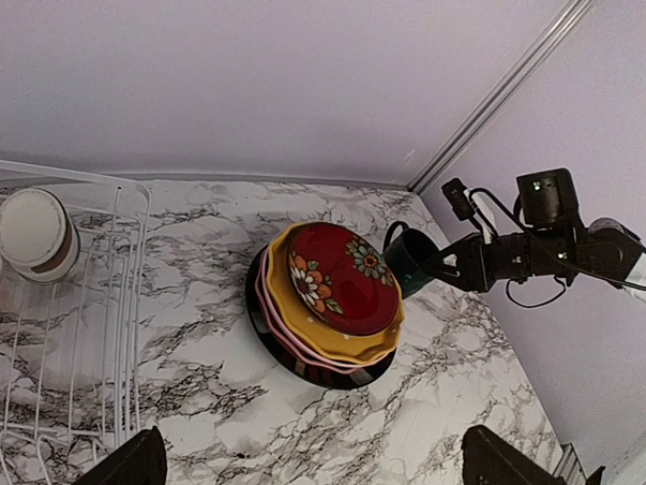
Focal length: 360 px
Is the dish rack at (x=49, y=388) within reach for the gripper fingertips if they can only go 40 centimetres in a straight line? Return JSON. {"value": true}
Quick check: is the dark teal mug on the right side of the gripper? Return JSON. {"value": true}
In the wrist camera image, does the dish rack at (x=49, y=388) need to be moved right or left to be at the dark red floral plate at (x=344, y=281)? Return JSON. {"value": "right"}
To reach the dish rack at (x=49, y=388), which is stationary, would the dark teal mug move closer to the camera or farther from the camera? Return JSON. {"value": "closer"}
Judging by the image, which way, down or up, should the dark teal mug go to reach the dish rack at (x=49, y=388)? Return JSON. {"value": "down"}
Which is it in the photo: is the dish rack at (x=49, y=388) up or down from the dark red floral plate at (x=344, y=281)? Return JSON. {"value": "down"}
